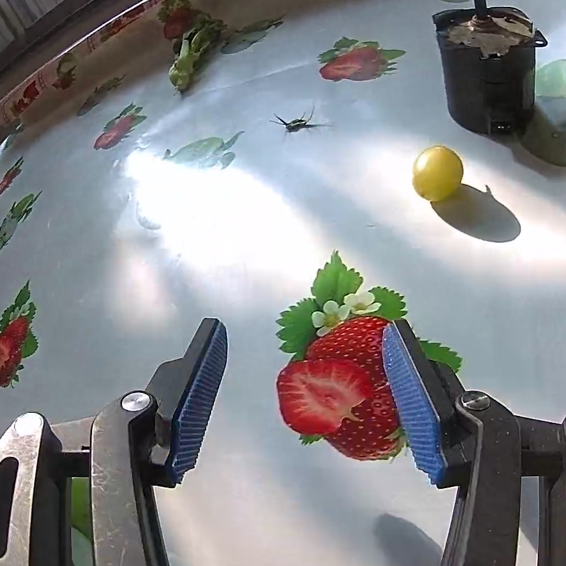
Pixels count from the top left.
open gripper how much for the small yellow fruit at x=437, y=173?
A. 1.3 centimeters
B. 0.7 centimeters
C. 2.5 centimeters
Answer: C
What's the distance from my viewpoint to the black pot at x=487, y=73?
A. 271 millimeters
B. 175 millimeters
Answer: B
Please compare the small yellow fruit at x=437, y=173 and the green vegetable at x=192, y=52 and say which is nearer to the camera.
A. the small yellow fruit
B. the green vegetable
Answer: A
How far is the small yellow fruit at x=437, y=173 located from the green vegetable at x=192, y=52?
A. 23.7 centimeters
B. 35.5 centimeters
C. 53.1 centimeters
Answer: B
